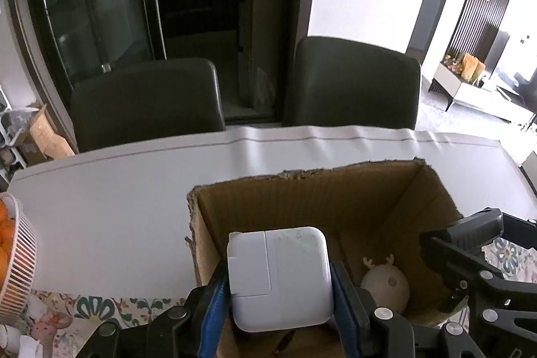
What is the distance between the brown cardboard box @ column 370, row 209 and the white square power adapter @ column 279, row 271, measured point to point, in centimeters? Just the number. 21.7
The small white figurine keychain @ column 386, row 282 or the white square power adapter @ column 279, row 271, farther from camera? small white figurine keychain
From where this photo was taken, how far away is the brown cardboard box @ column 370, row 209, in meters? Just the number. 0.285
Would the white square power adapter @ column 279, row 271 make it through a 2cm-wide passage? no
